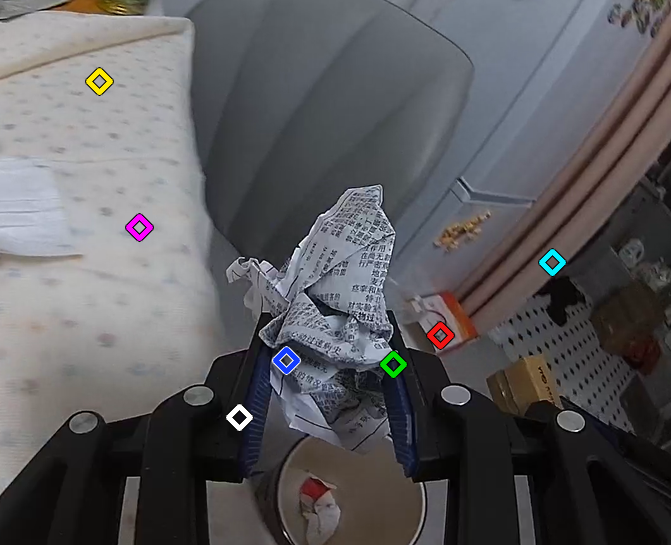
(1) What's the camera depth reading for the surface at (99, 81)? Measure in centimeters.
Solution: 28.3 centimetres
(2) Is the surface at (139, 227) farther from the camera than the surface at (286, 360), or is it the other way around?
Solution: The surface at (139, 227)
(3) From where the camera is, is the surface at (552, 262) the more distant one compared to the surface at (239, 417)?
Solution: Yes
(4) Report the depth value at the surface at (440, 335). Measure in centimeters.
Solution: 126.5 centimetres
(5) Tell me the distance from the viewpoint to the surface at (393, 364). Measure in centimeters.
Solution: 9.5 centimetres
